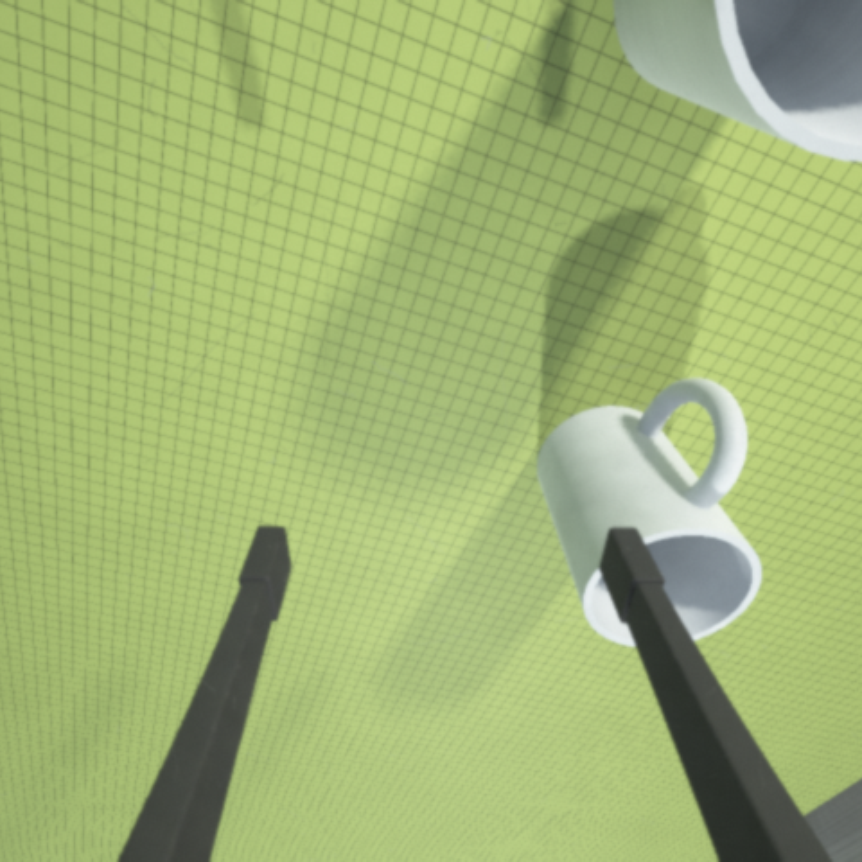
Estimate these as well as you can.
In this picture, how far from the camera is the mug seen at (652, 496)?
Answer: 19.9 cm
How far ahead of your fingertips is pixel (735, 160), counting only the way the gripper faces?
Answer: 10.9 cm
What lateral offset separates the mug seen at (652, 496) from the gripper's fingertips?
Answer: Right: 8.1 cm
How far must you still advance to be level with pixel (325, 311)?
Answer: 10.8 cm
